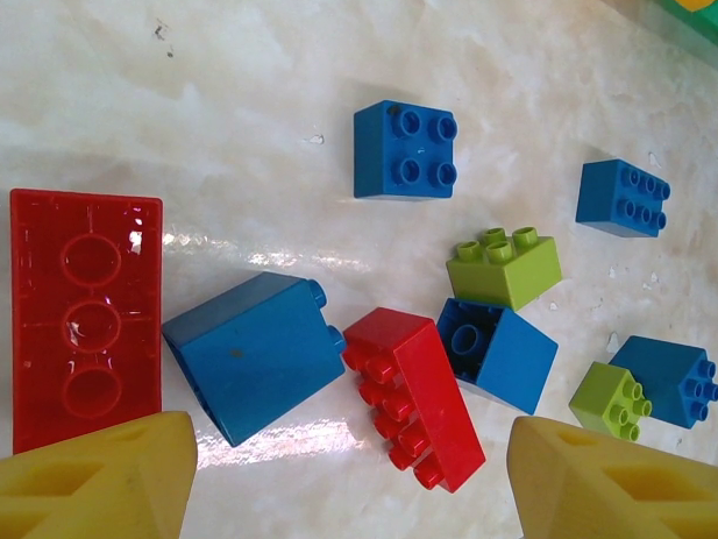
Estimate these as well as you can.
The distance from the camera to the long red brick at <86, 319> comes out to 0.107 metres.
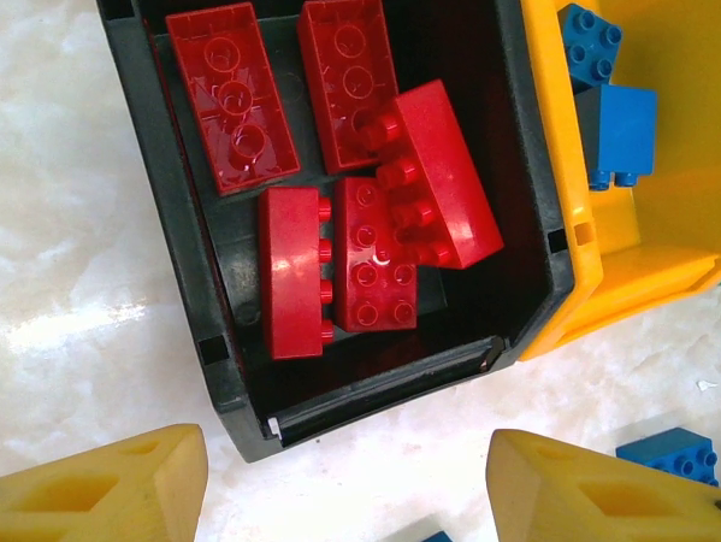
The distance from the camera to the black bin at <165, 227> comes out to 0.119 metres.
